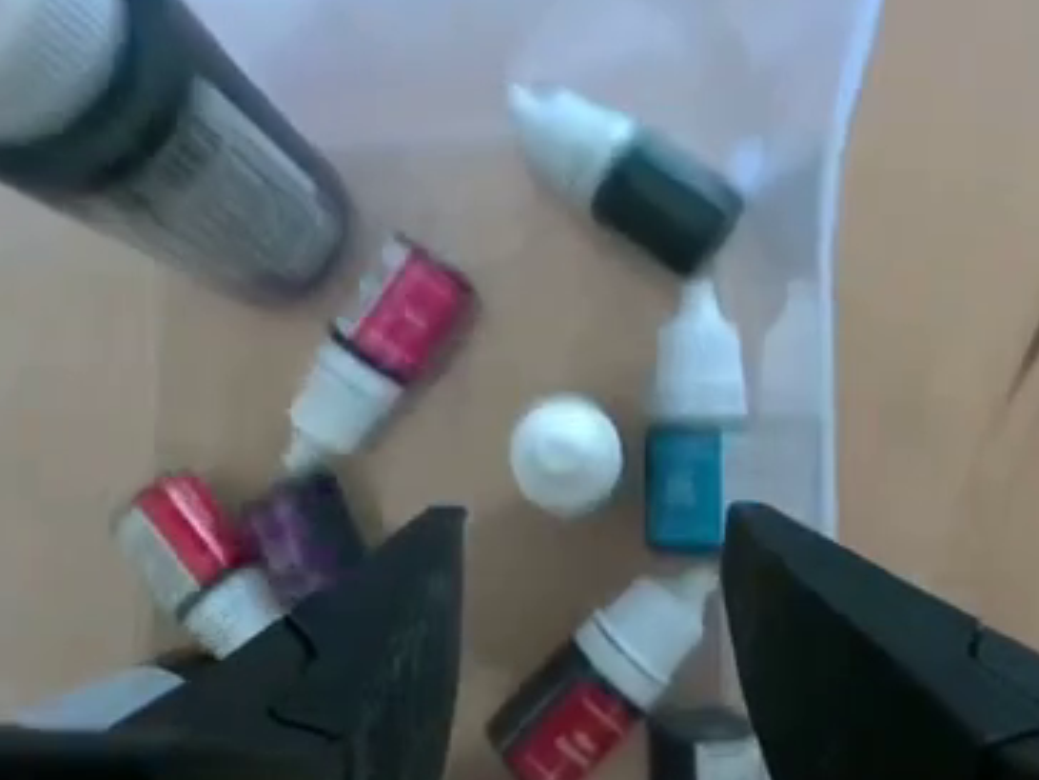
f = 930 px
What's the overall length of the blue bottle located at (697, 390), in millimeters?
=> It comes to about 48 mm.
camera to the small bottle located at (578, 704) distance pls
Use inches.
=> The depth is 6.5 in.
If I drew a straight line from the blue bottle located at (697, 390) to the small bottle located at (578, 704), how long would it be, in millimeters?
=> Somewhere around 60 mm.
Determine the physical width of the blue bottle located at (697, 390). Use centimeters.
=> Around 1.6 cm, I'd say.
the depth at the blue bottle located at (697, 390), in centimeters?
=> 16.3 cm or so.
